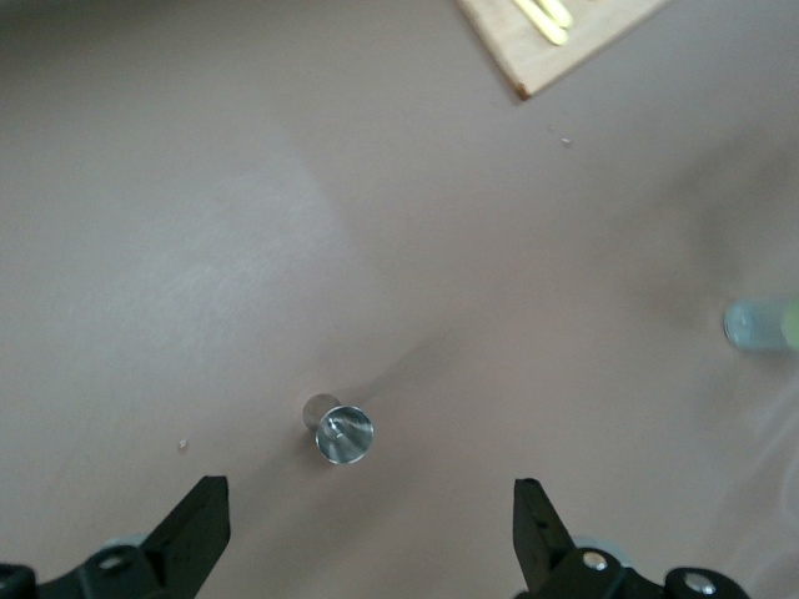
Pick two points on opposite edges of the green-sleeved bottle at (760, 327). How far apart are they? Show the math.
Physical size ≈ 7.5 cm
Opposite edges: (760, 298), (760, 351)
Apparent size = 351 − 298 = 53 px
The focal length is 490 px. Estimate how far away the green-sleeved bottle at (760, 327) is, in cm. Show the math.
Distance = focal length × physical size / apparent size = 490 × 7.5 / 53 = 69.3 cm
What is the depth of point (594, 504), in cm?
61.0
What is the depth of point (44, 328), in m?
0.433
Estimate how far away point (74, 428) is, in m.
0.437
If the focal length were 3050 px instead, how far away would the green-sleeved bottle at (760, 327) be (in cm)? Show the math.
Distance = focal length × physical size / apparent size = 3050 × 7.5 / 53 = 431.6 cm
